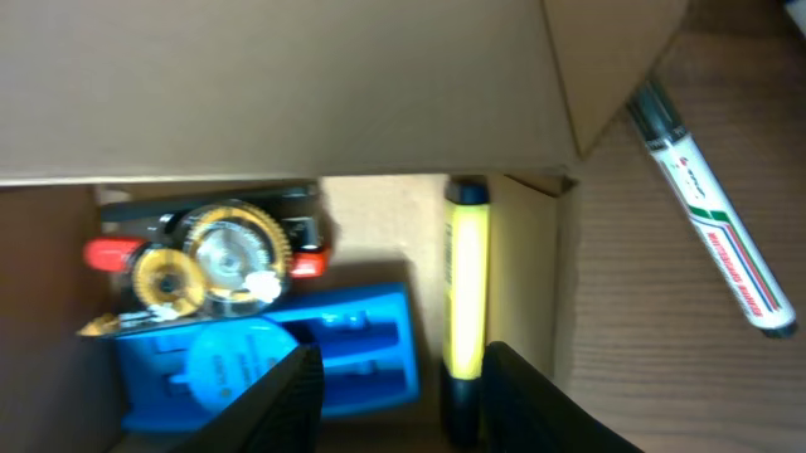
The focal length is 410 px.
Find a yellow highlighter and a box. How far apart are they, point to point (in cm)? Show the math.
Yellow highlighter: at (466, 194), depth: about 16.4 cm
Box: at (401, 101), depth: about 8.8 cm
Difference in the image plane: about 3.0 cm
Depth difference = 16.4 - 8.8 = 7.6 cm
Total distance = sqrt(difference in the image plane^2 + depth difference^2) = sqrt(3.0^2 + 7.6^2) = 8.2 cm
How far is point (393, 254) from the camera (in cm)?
18.8
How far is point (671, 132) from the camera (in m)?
0.162
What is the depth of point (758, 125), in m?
0.172
